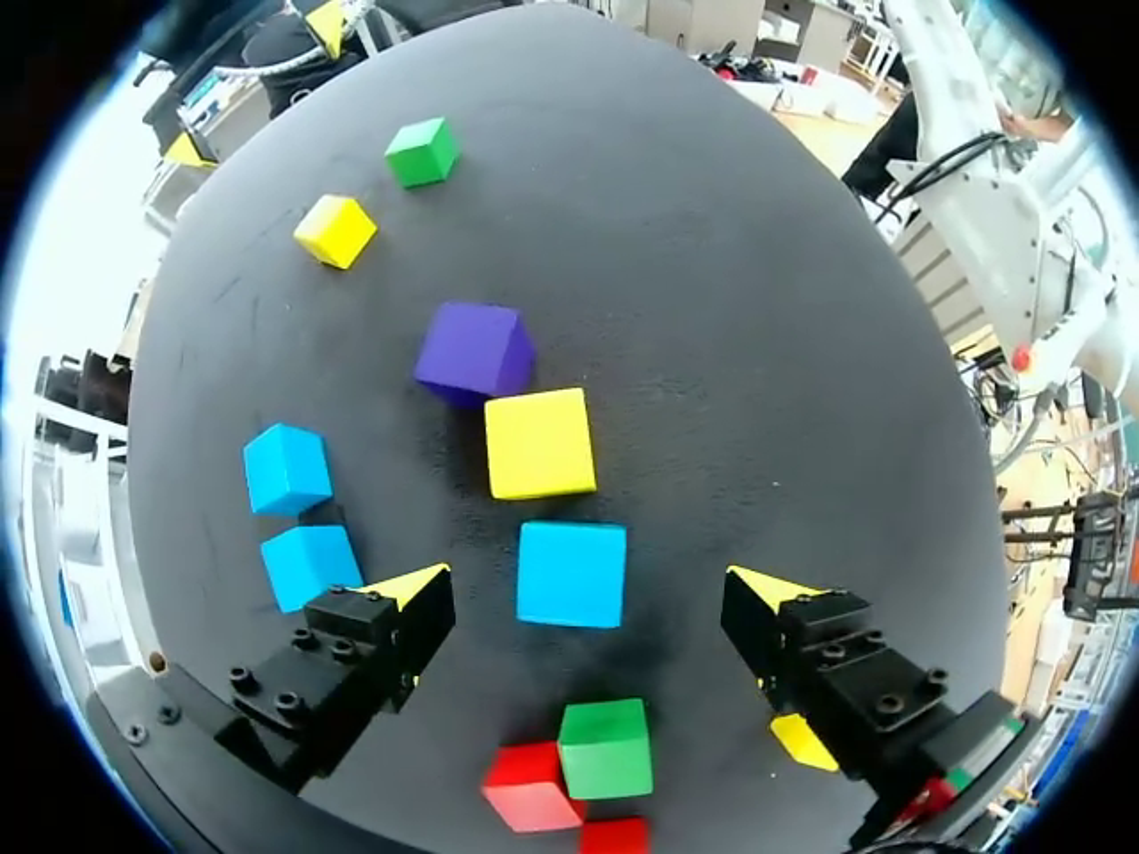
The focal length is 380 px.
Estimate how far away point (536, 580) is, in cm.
10.3
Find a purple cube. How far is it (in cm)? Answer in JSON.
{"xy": [476, 349], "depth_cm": 11.5}
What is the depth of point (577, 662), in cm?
12.4
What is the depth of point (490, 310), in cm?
11.8
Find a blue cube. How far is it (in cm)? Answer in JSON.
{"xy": [570, 573], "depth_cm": 10.3}
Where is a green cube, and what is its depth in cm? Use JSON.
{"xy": [605, 749], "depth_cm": 9.1}
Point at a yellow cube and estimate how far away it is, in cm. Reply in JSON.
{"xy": [538, 443], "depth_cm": 10.9}
